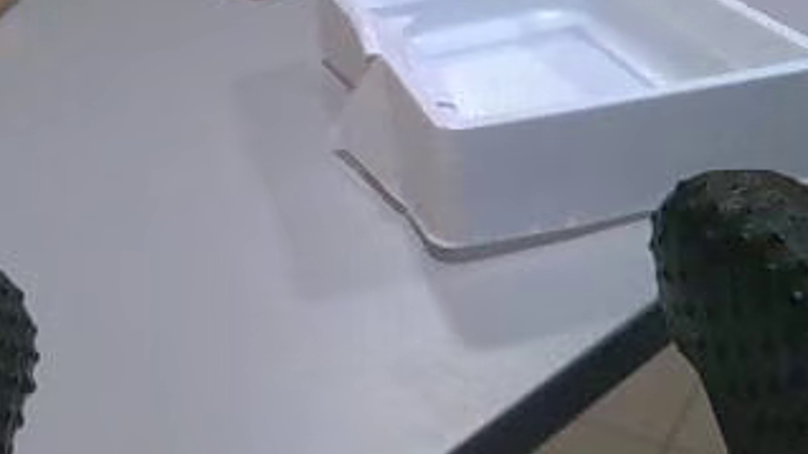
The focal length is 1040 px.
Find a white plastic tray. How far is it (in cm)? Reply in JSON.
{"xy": [545, 77], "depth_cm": 36.7}
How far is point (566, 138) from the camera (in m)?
0.268
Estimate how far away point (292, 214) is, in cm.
31.5
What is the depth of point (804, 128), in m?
0.279
